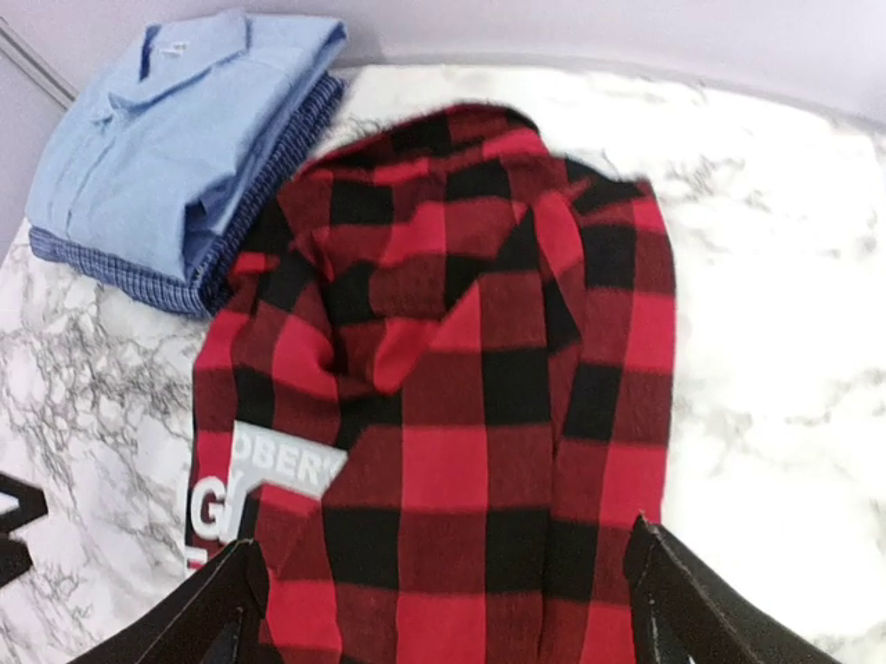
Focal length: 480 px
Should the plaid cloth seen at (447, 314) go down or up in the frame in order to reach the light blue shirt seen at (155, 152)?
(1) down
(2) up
(2) up
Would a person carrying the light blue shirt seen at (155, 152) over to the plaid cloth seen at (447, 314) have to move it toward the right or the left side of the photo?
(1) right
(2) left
(1) right
